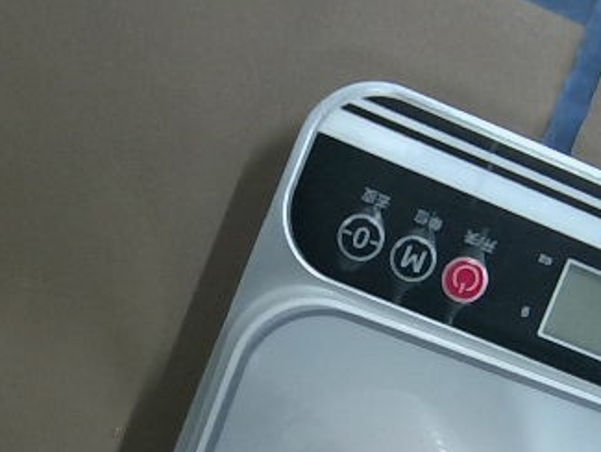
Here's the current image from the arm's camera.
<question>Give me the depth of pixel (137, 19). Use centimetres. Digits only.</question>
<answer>22.9</answer>
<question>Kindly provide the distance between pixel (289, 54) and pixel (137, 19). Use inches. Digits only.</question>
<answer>1.6</answer>
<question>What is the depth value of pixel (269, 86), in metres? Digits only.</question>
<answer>0.234</answer>
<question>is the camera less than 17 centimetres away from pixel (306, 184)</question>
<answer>No</answer>
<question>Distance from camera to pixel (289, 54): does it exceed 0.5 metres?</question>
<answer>No</answer>
